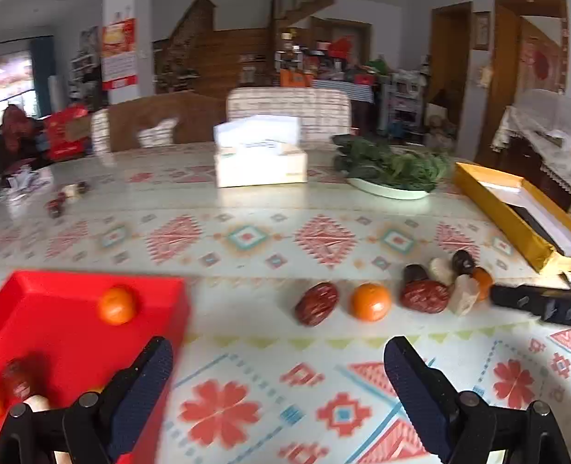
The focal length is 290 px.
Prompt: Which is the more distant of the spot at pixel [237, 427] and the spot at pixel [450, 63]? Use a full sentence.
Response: Checking the spot at pixel [237, 427] against the spot at pixel [450, 63], the farther from the camera turns out to be the spot at pixel [450, 63].

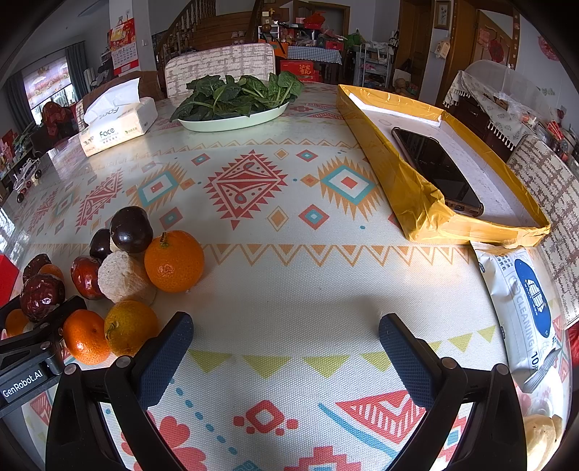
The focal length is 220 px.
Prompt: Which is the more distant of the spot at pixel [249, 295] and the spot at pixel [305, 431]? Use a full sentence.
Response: Checking the spot at pixel [249, 295] against the spot at pixel [305, 431], the farther from the camera turns out to be the spot at pixel [249, 295].

